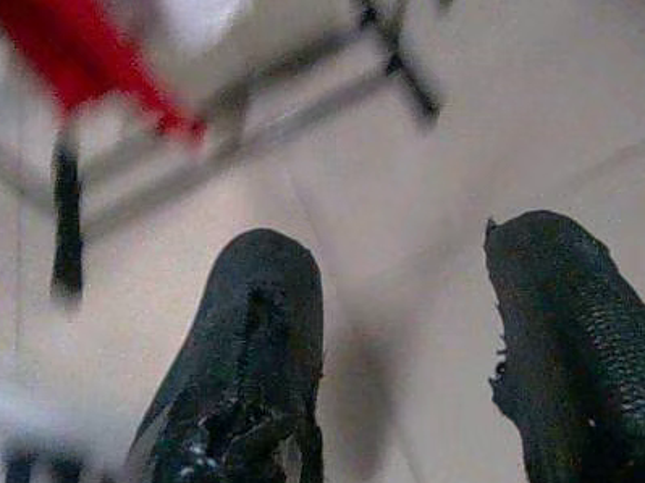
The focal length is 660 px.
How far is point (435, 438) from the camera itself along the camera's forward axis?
29.02 inches

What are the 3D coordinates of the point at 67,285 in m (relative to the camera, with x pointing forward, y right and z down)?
(1.104, -0.418, 0.071)

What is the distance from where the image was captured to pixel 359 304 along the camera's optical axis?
33.20 inches

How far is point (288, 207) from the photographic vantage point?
992mm

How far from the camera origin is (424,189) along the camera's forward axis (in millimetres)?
892

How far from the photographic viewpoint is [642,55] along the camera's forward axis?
2.879 ft

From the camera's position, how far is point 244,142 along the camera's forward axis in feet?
3.652

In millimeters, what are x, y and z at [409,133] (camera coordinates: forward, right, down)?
(969, 132, -163)

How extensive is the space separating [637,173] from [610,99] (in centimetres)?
12.6

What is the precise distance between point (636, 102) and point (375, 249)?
40.4 cm

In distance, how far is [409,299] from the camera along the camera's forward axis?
0.821 m

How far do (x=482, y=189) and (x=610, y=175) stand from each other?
0.163 metres

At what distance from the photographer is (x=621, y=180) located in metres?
0.803

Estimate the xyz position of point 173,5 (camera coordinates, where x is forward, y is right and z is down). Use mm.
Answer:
(894, -203, -324)

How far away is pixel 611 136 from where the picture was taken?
0.836 metres
